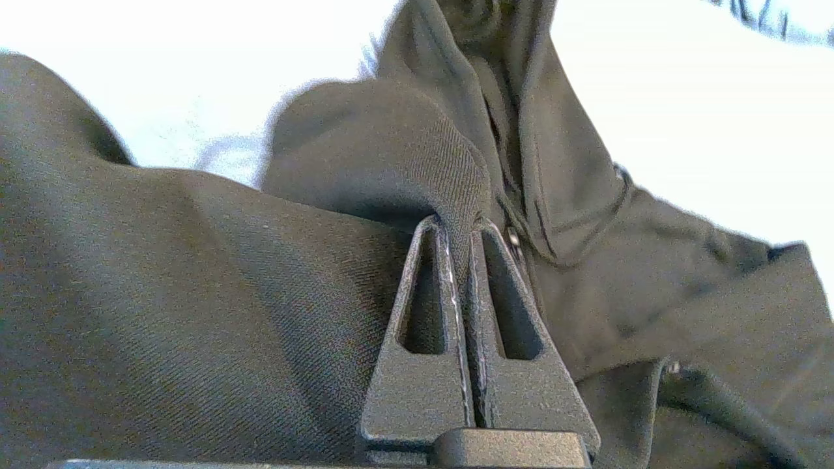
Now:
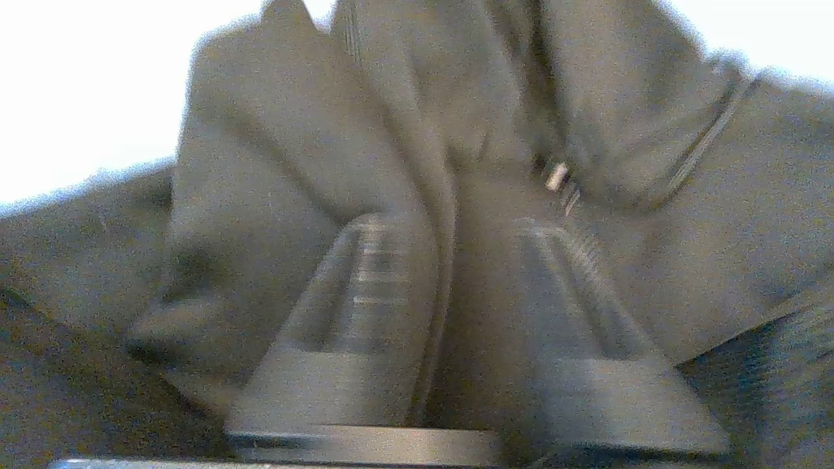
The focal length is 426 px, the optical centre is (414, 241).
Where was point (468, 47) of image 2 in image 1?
[468, 135]
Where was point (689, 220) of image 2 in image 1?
[588, 281]
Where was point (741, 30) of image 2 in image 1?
[637, 155]
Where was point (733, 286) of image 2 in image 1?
[606, 327]
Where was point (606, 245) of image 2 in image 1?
[537, 291]
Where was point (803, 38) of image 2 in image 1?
[669, 169]
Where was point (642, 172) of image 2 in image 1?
[565, 245]
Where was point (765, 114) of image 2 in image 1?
[641, 219]
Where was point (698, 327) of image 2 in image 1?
[583, 351]
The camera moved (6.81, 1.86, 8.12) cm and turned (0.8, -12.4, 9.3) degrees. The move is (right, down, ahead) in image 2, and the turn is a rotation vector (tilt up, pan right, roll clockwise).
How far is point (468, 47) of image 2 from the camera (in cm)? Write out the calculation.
Match in image 1: (468, 135)
Lens distortion: small
Corrected for the turn = (468, 135) rotated by (-0.8, 12.4, -9.3) degrees = (546, 121)
Disparity in x = 546 - 468 = 78 px
Pixels from centre = 546 - 414 = 132 px
Depth = (focal length × move right - pixels from centre × move ahead) / disparity = (426 × 6.81 - 132 × 8.12) / 78 = (2901.06 - 1071.84) / 78 = 1829.22 / 78 = 23.5 cm
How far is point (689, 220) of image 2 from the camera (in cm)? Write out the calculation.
Match in image 1: (588, 281)
Lens distortion: small
Corrected for the turn = (588, 281) rotated by (-0.8, 12.4, -9.3) degrees = (713, 252)
Disparity in y = 252 - 220 = 32 px
Pixels from centre = 252 - 241 = 11 px
Depth = (focal length × move down - pixels from centre × move ahead) / disparity = (426 × 1.86 - 11 × 8.12) / 32 = (792.36 - 89.32) / 32 = 703.04 / 32 = 22.0 cm
